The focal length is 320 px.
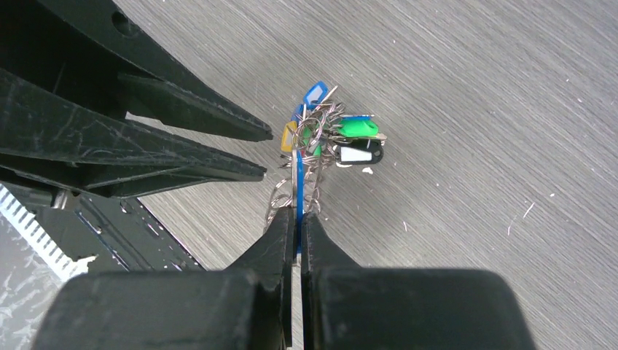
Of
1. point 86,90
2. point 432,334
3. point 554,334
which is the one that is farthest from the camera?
point 554,334

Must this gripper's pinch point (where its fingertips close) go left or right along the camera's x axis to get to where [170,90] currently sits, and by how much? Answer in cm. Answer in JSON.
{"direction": "left", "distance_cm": 5.0}

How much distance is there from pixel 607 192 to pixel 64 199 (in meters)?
0.41

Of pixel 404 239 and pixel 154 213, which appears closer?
pixel 404 239

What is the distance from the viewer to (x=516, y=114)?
29.5 centimetres

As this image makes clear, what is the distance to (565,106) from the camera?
0.952 ft

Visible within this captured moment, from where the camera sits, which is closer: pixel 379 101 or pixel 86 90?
pixel 86 90

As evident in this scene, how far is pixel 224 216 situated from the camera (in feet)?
1.08

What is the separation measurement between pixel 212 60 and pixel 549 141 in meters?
0.34

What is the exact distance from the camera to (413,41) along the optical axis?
0.31 metres

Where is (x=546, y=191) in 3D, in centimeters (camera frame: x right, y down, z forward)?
(22.5, 1.2, 29.1)

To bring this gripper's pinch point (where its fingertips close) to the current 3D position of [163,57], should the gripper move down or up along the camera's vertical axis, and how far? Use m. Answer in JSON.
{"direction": "up", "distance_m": 0.065}

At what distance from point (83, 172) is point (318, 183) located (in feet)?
0.69

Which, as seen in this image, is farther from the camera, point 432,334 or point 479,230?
point 479,230

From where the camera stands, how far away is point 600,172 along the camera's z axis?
0.28 metres

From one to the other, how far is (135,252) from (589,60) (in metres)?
0.49

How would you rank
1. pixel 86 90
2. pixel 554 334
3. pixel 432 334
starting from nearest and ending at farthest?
pixel 432 334, pixel 86 90, pixel 554 334

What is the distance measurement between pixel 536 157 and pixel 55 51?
1.167 ft

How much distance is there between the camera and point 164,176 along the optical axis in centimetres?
15.5

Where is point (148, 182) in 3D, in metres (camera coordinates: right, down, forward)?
(-0.077, 0.002, 0.155)

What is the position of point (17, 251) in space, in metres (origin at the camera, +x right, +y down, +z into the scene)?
(-0.328, 0.083, 0.356)

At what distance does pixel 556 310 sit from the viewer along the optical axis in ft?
0.94

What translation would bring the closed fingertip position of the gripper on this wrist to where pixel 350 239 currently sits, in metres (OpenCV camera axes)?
(0.048, 0.042, 0.163)

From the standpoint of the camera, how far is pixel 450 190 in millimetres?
302

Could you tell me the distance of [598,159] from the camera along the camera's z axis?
0.29 m

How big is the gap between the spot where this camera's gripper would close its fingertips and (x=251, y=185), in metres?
0.18

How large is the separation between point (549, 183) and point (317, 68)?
247 millimetres
